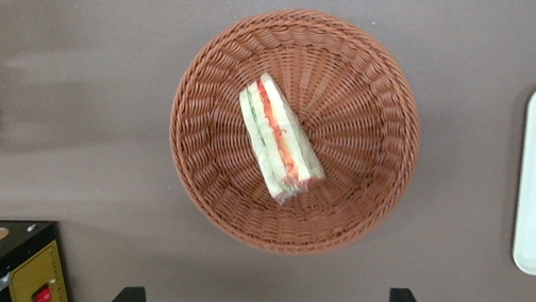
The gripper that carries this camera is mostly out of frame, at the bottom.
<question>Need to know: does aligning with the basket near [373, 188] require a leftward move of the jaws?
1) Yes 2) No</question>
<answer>2)</answer>
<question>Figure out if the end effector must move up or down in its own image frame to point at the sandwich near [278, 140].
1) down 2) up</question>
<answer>2)</answer>
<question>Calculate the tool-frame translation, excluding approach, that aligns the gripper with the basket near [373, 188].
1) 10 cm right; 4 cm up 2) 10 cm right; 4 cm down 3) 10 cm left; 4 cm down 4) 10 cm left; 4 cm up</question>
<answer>2)</answer>
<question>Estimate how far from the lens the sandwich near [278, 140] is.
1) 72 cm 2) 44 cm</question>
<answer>2)</answer>
